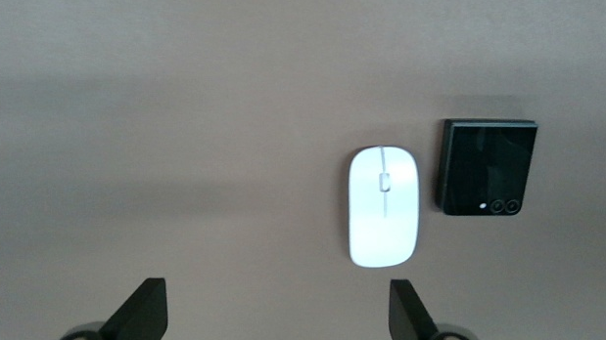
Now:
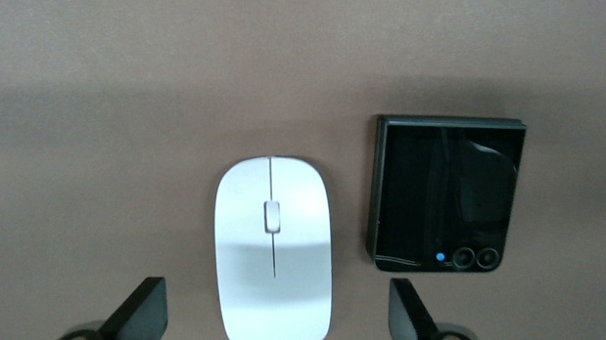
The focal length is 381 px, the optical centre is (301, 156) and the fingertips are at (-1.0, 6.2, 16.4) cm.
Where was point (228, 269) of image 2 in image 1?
[358, 210]
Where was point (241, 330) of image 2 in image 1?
[362, 250]
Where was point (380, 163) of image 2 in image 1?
[447, 150]
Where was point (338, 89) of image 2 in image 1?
[421, 103]
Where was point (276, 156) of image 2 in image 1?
[384, 146]
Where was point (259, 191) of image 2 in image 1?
[377, 167]
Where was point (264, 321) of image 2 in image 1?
[377, 244]
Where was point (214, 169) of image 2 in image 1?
[346, 153]
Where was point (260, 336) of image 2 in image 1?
[373, 254]
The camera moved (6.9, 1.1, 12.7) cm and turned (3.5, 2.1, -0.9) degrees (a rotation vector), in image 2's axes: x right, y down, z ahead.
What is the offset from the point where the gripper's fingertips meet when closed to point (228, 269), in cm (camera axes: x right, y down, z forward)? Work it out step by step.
Match in image 1: (358, 210)
Lens distortion: small
With the camera's turn undone = (358, 210) rotated by (-3.5, -2.1, 0.9) degrees = (343, 234)
Shift in x = 343 - 228 = 115 px
Pixels from centre = 343 - 301 = 42 px
Depth = (focal length * move right - pixels from centre * move ahead) / shift = (381 * 6.9 - 42 * 12.7) / 115 = (2628.9 - 533.4) / 115 = 2095.5 / 115 = 18.2 cm
Right of the camera = (x - centre x) * depth / focal length = (228 - 301) * 18.2 / 381 = -3.5 cm
Down from the camera = (y - centre y) * depth / focal length = (269 - 156) * 18.2 / 381 = 5.4 cm
Offset = (right, down, depth) - fingertips = (-3.5, 5.4, 18.2) - (-1.0, 6.2, 16.4) = (-2.5, -0.8, 1.8) cm
Would the fingertips close on that exact spot? no
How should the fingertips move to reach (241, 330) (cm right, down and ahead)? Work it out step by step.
Match in image 1: (362, 250)
Lens distortion: small
With the camera's turn undone = (362, 250) rotated by (-3.5, -2.1, 0.9) degrees = (347, 275)
Shift in x = 347 - 241 = 106 px
Pixels from centre = 347 - 301 = 46 px
Depth = (focal length * move right - pixels from centre * move ahead) / shift = (381 * 6.9 - 46 * 12.7) / 106 = (2628.9 - 584.2) / 106 = 2044.7 / 106 = 19.3 cm
Right of the camera = (x - centre x) * depth / focal length = (241 - 301) * 19.3 / 381 = -3.0 cm
Down from the camera = (y - centre y) * depth / focal length = (330 - 156) * 19.3 / 381 = 8.8 cm
Offset = (right, down, depth) - fingertips = (-3.0, 8.8, 19.3) - (-1.0, 6.2, 16.4) = (-2.0, 2.6, 2.9) cm
Would the fingertips close on that exact spot? no
